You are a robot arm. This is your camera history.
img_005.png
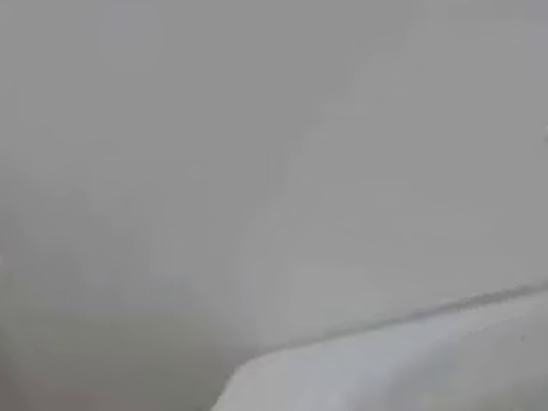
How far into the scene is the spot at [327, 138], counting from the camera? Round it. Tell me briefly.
Maybe 68 centimetres.

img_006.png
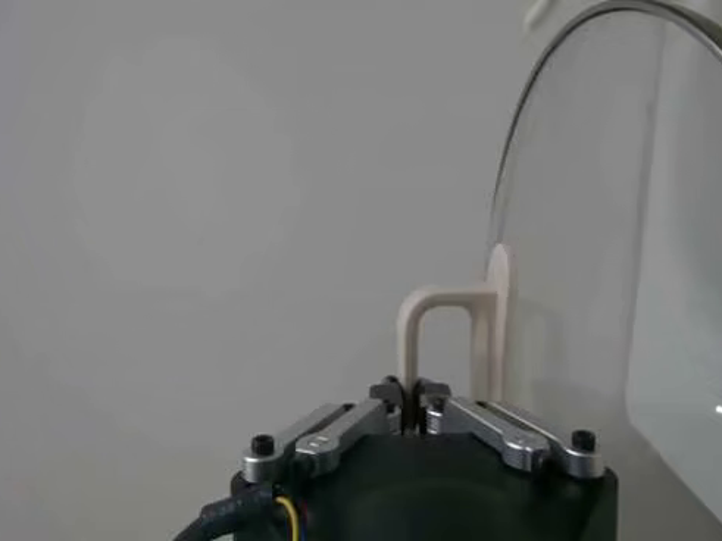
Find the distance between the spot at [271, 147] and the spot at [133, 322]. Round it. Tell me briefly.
Best guess: 27 centimetres.

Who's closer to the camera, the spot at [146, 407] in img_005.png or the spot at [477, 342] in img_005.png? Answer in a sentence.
Pretty sure it's the spot at [477, 342] in img_005.png.

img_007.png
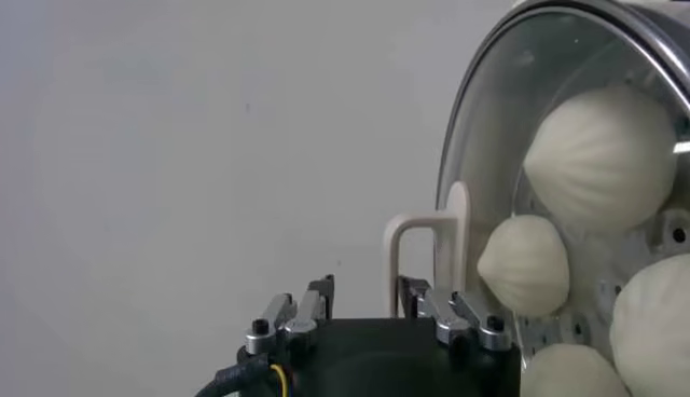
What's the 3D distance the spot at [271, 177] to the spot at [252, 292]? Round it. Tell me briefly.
Just about 17 centimetres.

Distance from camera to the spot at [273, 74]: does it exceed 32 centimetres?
yes

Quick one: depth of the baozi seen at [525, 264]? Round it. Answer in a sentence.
It's 25 centimetres away.

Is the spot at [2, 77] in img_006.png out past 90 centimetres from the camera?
no

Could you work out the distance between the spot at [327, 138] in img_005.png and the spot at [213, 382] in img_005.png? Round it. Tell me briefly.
Best guess: 30 centimetres.

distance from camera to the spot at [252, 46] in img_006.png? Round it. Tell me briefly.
About 53 centimetres from the camera.

